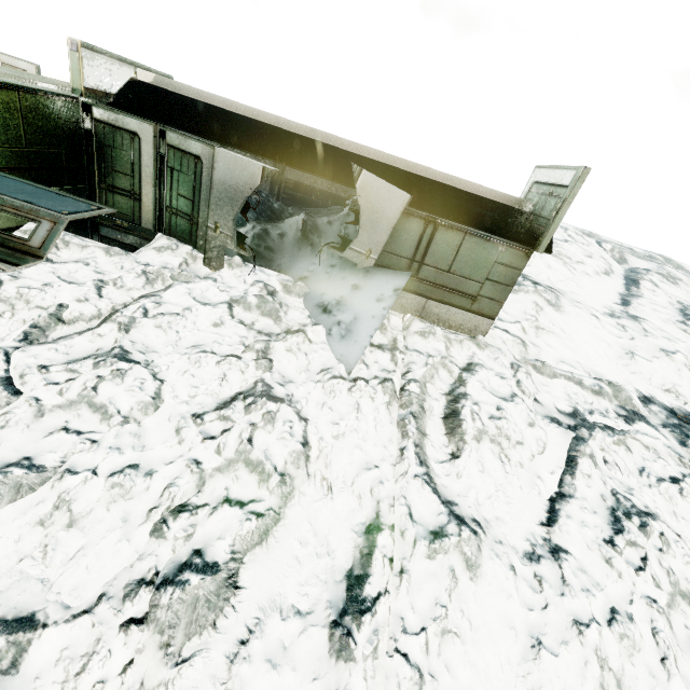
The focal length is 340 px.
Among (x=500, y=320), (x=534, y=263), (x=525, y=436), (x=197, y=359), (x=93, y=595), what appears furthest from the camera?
(x=534, y=263)

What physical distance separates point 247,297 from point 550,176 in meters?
7.71

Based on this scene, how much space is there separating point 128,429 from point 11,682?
2.46 metres

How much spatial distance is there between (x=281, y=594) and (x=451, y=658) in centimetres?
199

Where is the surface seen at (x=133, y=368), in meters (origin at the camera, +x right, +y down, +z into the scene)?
(-3.22, 0.35, 5.24)

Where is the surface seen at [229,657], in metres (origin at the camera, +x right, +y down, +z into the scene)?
(-1.14, 3.06, 3.38)

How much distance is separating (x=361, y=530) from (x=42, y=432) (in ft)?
14.1

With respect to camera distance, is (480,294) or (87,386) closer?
(87,386)

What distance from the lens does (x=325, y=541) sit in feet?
14.4

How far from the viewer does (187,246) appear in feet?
27.8

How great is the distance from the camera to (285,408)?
5.48 meters

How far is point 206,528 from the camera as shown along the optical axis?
13.3 feet

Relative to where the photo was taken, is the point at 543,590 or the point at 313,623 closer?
the point at 313,623

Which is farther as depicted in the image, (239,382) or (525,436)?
(525,436)

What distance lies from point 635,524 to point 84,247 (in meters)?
11.6

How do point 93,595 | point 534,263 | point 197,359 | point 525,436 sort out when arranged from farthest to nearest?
point 534,263, point 525,436, point 197,359, point 93,595

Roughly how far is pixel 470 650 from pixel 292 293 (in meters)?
6.97

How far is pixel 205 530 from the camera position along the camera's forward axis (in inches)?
159

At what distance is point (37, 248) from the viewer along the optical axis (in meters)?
4.33

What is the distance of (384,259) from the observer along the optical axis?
27.7 ft

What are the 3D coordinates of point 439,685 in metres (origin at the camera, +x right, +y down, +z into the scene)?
(0.98, 3.55, 3.60)

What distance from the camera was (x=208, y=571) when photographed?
3666mm

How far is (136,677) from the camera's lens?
3074 millimetres
